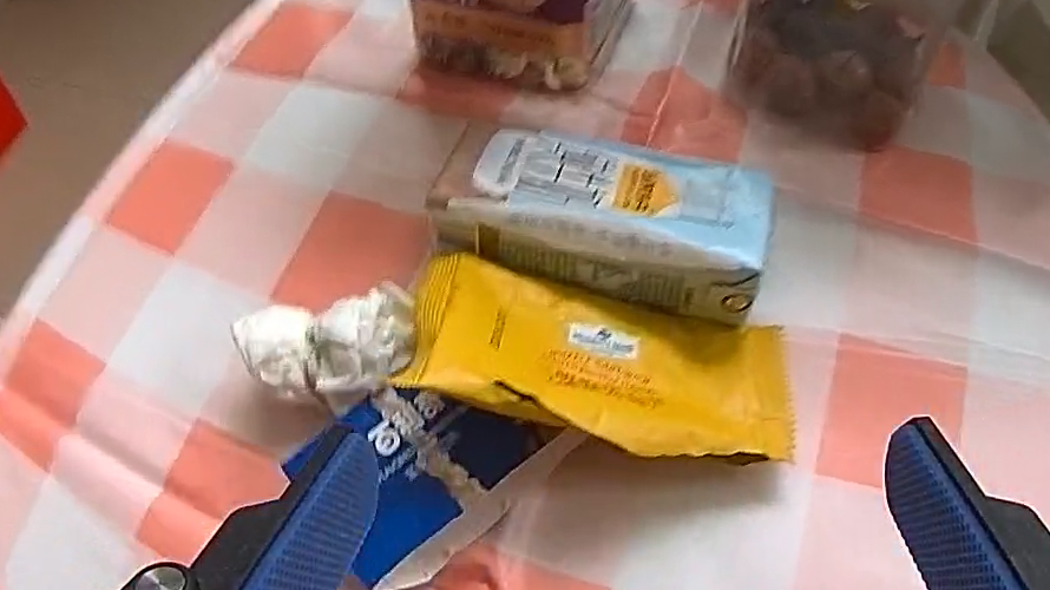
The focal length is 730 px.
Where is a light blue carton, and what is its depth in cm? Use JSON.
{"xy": [612, 217], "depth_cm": 24.6}
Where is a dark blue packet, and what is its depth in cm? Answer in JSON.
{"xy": [435, 489], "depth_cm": 20.7}
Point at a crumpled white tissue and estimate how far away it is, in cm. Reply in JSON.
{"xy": [317, 341], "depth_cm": 22.4}
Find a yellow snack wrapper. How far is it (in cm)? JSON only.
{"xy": [601, 371], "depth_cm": 23.0}
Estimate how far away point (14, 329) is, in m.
0.244
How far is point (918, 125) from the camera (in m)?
0.337
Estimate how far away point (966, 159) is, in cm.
32.5
